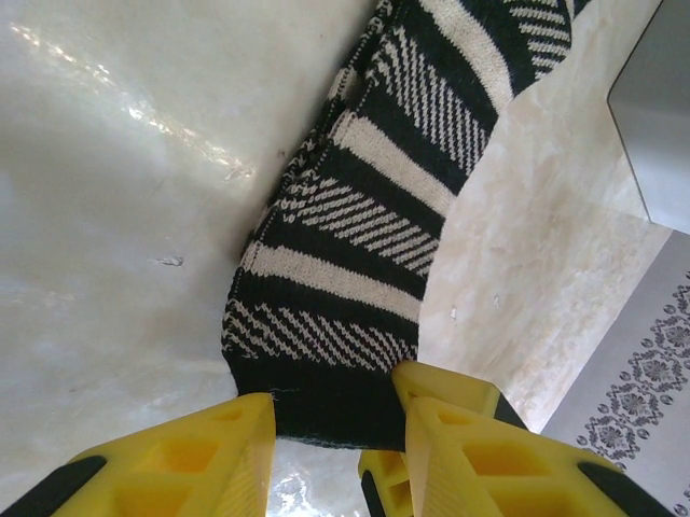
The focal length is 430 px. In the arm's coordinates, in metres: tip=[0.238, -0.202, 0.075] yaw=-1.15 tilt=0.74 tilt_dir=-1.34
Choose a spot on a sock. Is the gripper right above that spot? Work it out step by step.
Sock: at (319, 322)
Where the gripper would land: (229, 308)
Error right in the image: about 0.024 m
Error up in the image: about -0.012 m
Image right, in the arm's axes = (cos(yaw), sin(yaw)) = (cos(-1.15), sin(-1.15)) = (0.408, -0.913)
Image up, in the arm's axes = (-sin(yaw), cos(yaw)) = (0.913, 0.408)
Move = error right * image right + error up * image up = 0.024 * (0.408, -0.913) + (-0.012) * (0.913, 0.408) = (-0.001, -0.027) m
New position = tip + move = (0.238, -0.202) + (-0.001, -0.027) = (0.237, -0.229) m
Length of the move = sqrt((-0.001)^2 + (-0.027)^2) = 0.027 m
Lined up (within 0.02 m)? 0.027 >= 0.02, so no
